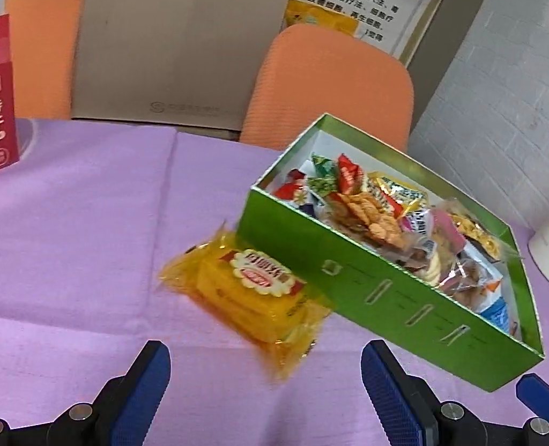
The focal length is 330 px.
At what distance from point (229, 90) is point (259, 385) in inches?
25.19

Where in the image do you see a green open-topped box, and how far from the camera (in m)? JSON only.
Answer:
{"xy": [393, 305], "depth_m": 0.221}

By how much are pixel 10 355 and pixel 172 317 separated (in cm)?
11.2

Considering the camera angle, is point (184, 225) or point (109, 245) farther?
point (184, 225)

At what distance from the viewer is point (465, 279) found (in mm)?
228

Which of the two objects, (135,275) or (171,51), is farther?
(171,51)

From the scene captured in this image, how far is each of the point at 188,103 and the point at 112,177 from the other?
456 millimetres

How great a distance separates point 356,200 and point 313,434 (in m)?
0.175

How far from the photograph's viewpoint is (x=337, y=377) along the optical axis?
0.207 metres

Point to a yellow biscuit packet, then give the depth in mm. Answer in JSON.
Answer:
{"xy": [251, 292], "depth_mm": 188}

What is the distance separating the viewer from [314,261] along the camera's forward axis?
228 millimetres

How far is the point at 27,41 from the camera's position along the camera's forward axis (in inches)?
19.85

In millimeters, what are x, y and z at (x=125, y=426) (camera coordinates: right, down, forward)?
(-38, 50, 65)

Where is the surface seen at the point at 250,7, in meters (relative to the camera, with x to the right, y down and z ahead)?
(-0.046, -0.448, 0.577)

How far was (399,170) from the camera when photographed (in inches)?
14.73

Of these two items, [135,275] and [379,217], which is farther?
[379,217]

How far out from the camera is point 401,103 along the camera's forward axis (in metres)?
0.664

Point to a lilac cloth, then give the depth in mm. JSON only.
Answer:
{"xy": [60, 268], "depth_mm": 195}

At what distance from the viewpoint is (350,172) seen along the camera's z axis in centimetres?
30.2

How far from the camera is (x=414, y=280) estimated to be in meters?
0.202
